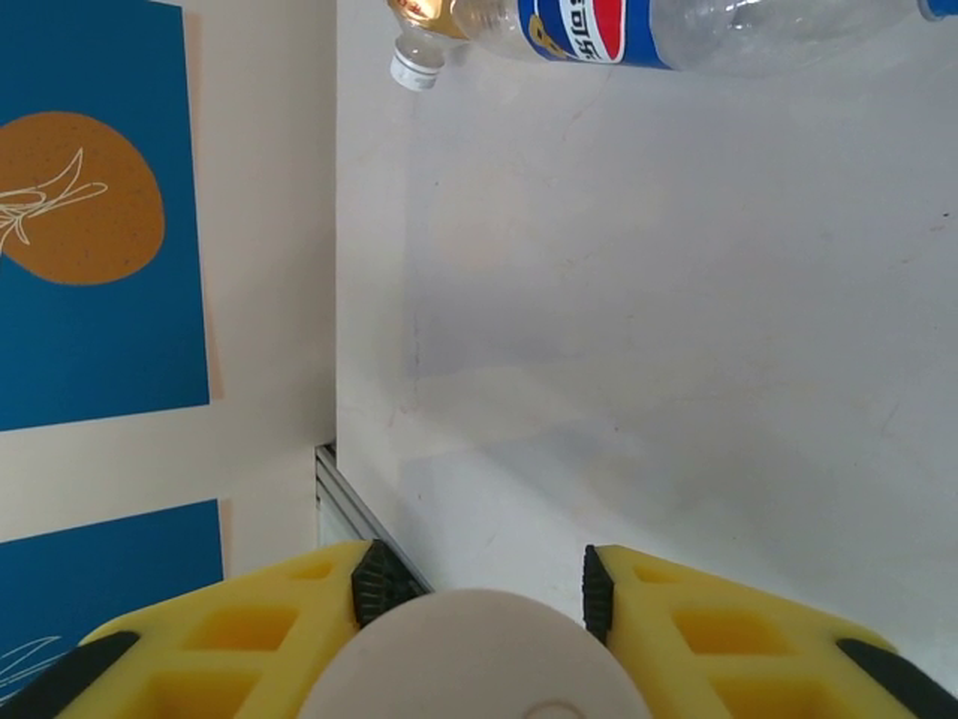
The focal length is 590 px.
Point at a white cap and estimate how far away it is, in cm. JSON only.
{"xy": [413, 75], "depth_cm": 36.2}
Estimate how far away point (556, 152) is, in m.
0.315
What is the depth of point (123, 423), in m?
0.630
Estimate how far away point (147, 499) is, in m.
0.665
